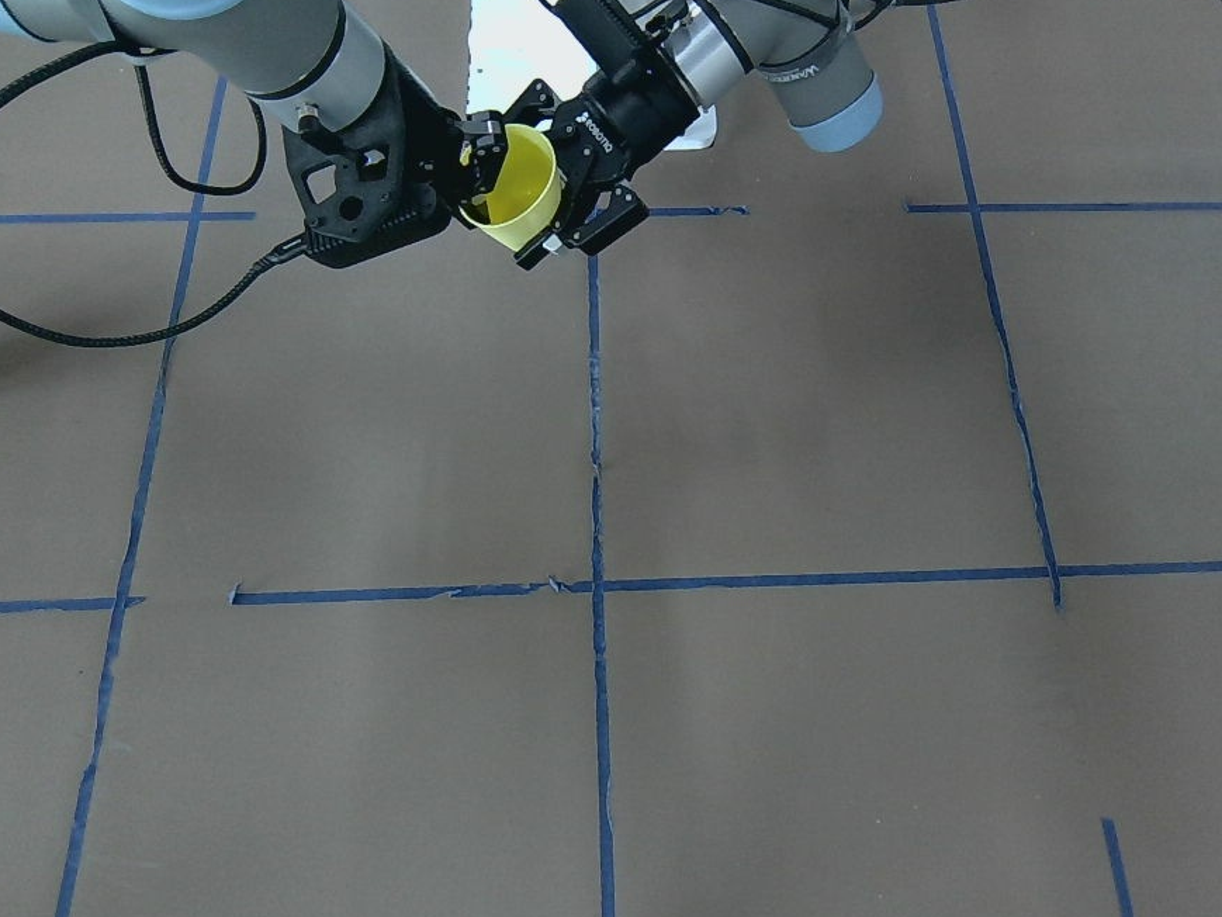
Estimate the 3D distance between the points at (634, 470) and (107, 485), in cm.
46.3
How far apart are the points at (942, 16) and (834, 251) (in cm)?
36.7
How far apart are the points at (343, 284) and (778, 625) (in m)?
0.535
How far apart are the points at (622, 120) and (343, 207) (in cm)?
24.0
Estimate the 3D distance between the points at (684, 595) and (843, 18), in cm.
47.3
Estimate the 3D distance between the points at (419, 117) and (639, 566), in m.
0.414
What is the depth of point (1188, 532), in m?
0.881
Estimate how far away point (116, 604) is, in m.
0.812
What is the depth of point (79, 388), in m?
0.889
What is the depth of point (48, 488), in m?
0.848
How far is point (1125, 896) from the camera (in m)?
0.750
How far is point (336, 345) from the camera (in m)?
0.918
